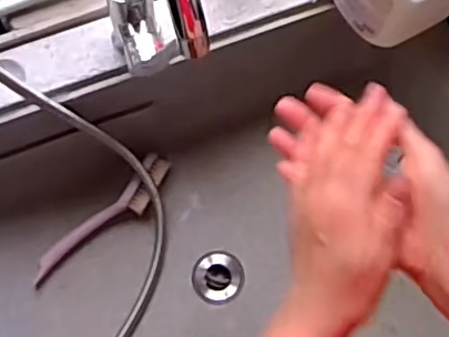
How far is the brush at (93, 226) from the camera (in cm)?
86.2
